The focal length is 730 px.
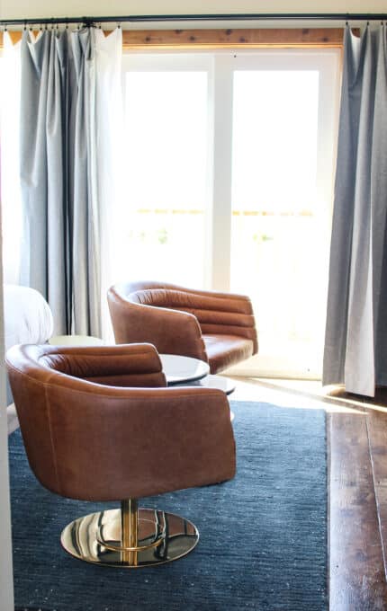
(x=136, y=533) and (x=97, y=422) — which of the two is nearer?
(x=97, y=422)

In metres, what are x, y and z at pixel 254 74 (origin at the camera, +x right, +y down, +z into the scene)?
(0.39, -1.48, 4.69)

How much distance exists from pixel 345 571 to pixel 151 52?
3488mm

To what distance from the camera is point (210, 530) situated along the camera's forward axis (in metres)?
2.71

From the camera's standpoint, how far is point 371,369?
4.43 meters

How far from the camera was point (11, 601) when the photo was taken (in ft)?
3.68

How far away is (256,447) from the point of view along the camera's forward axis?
3.56m

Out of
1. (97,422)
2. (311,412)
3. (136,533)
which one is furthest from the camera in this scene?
(311,412)

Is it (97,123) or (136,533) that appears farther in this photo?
(97,123)

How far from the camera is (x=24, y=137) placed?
4711 millimetres

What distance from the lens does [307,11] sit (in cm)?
446

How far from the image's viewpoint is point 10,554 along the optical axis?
1.12m

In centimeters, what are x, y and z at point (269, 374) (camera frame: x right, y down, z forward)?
(52, 47, 496)

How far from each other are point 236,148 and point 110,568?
10.1 feet

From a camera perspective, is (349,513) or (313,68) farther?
(313,68)

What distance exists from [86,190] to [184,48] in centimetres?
111

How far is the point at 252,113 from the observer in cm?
472

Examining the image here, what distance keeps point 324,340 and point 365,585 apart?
240 centimetres

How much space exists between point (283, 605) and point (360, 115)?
3.04 m

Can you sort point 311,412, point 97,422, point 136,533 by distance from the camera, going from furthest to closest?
point 311,412
point 136,533
point 97,422

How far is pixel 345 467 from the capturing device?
3387 millimetres

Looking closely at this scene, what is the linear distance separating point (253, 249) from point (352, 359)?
4.08ft

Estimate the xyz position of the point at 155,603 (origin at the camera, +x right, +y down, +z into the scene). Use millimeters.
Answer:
(-116, 906, 2221)
